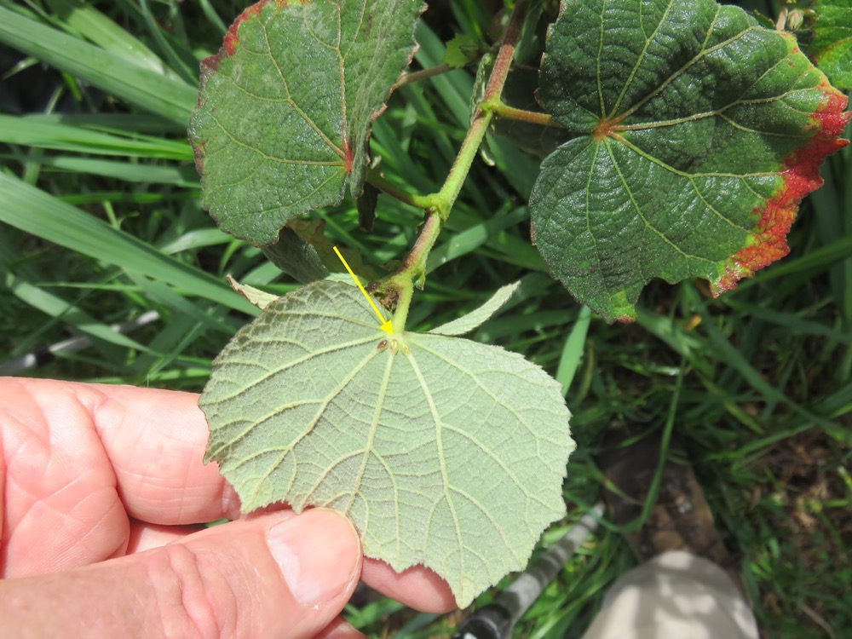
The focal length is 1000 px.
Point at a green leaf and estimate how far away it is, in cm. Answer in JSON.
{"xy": [392, 434], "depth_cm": 17.3}
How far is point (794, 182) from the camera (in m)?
0.17
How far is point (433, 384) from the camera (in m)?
0.17
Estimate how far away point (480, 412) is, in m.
0.17
